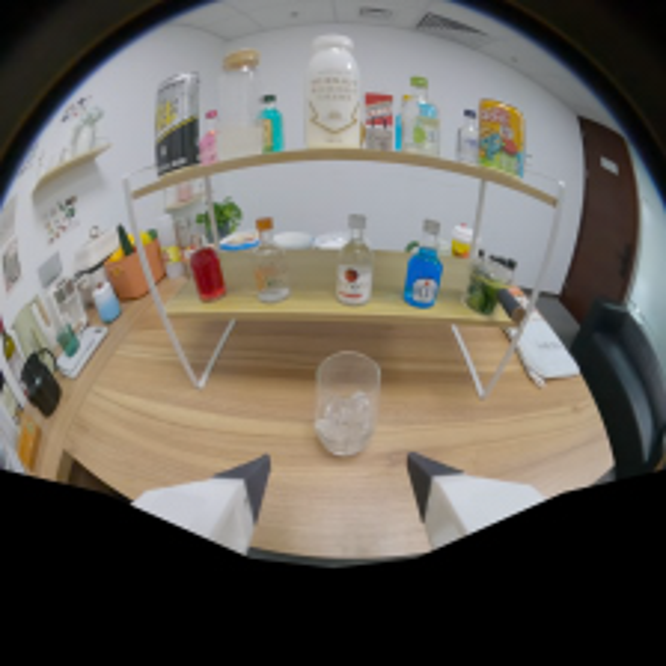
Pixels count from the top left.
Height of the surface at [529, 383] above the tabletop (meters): 0.000
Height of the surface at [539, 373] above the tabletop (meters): 0.019
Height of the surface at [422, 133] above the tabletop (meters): 0.351
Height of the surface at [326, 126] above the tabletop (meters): 0.351
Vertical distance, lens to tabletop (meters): 0.321
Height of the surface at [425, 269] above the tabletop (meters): 0.208
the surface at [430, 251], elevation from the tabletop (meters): 0.226
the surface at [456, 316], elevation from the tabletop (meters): 0.159
